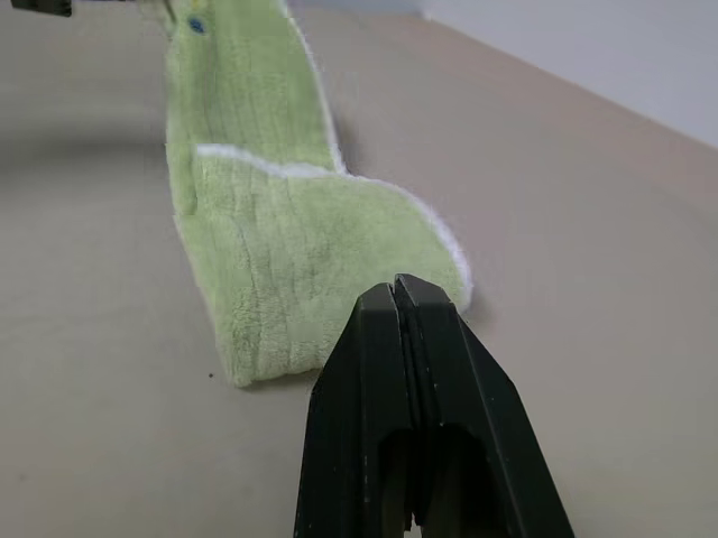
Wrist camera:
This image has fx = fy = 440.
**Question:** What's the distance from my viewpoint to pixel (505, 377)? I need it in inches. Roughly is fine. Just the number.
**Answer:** 3

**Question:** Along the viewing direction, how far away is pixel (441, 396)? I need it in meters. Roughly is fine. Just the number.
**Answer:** 0.06

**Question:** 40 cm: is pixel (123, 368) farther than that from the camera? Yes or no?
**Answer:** no

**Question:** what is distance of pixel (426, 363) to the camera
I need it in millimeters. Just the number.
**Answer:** 66

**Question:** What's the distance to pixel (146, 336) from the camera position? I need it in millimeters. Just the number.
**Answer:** 178

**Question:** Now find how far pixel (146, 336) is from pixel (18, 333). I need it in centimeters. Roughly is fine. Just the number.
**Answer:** 5

